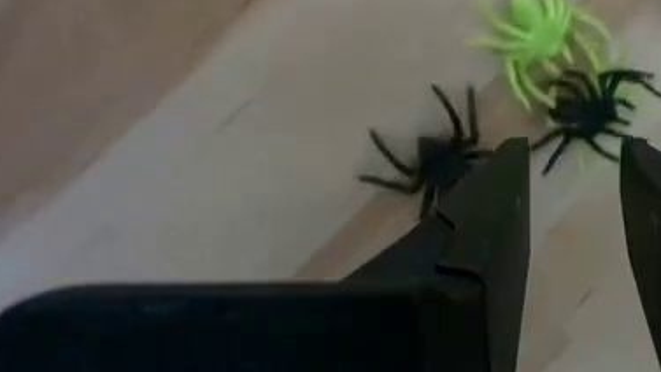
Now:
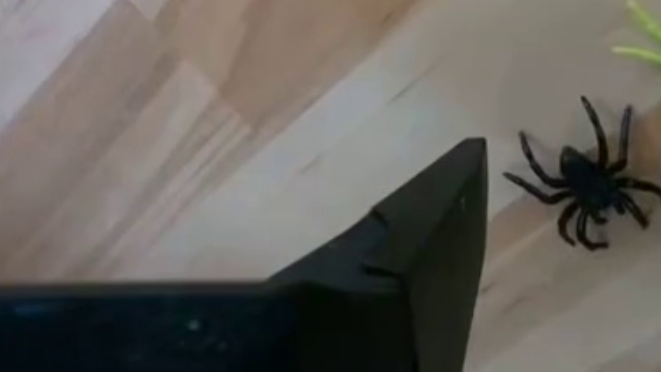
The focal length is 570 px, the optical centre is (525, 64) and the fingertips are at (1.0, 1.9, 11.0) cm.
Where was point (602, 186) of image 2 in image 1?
[454, 164]
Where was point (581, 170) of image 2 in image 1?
[435, 154]
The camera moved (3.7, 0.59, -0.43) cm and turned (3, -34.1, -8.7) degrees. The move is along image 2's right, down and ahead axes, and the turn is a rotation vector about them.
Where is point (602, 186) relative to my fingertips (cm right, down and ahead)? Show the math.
Match in image 1: (454, 164)
Lens distortion: small
With the camera's turn undone = (454, 164) rotated by (-3, 34.1, 8.7) degrees = (795, 223)
Shift in x = 795 − 602 = 193 px
Pixels from centre = 795 − 525 = 270 px
Depth = (focal length × move right − pixels from centre × move ahead) / shift = (570 × 3.7 − 270 × (-0.43)) / 193 = (2109 − (-116.1)) / 193 = 2225.1 / 193 = 11.5 cm
Right of the camera = (x − centre x) × depth / focal length = (602 − 525) × 11.5 / 570 = 1.6 cm
Down from the camera = (y − centre y) × depth / focal length = (186 − 64) × 11.5 / 570 = 2.5 cm
From the fingertips = (right, down, depth) − fingertips = (1.6, 2.5, 11.5) − (1.0, 1.9, 11.0) = (0.6, 0.6, 0.5) cm
Between the fingers? yes
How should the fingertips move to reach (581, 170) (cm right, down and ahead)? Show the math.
Match in image 1: (435, 154)
Lens distortion: small
With the camera's turn undone = (435, 154) rotated by (-3, 34.1, 8.7) degrees = (774, 206)
Shift in x = 774 − 581 = 193 px
Pixels from centre = 774 − 525 = 249 px
Depth = (focal length × move right − pixels from centre × move ahead) / shift = (570 × 3.7 − 249 × (-0.43)) / 193 = (2109 − (-107.07)) / 193 = 2216.07 / 193 = 11.5 cm
Right of the camera = (x − centre x) × depth / focal length = (581 − 525) × 11.5 / 570 = 1.1 cm
Down from the camera = (y − centre y) × depth / focal length = (170 − 64) × 11.5 / 570 = 2.1 cm
From the fingertips = (right, down, depth) − fingertips = (1.1, 2.1, 11.5) − (1.0, 1.9, 11.0) = (0.1, 0.2, 0.5) cm
Between the fingers? yes
